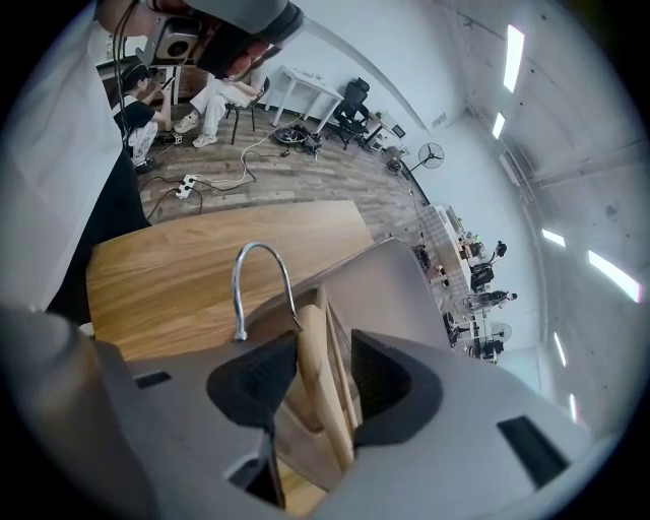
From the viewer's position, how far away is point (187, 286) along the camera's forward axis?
0.225 metres

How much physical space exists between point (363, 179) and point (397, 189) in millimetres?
1362

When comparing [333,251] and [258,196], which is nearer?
[333,251]

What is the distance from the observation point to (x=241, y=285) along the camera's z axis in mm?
282

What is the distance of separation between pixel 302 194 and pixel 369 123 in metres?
2.786

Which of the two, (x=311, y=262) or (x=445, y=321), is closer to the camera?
(x=311, y=262)

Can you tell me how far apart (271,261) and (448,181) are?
5.359 m

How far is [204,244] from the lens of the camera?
10.41 inches

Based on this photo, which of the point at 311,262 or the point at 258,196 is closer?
the point at 311,262

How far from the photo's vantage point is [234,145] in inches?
49.27

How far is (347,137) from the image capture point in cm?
263.5

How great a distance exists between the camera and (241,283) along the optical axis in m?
0.283

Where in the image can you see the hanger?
(313, 330)

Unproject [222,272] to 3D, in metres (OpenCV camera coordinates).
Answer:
(-0.199, 0.030, 0.270)

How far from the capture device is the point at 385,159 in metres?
3.624

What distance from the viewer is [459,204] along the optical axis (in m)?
3.464

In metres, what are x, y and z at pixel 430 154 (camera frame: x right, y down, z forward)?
(3.104, -3.007, 3.471)

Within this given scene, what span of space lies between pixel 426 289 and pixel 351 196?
2026 mm
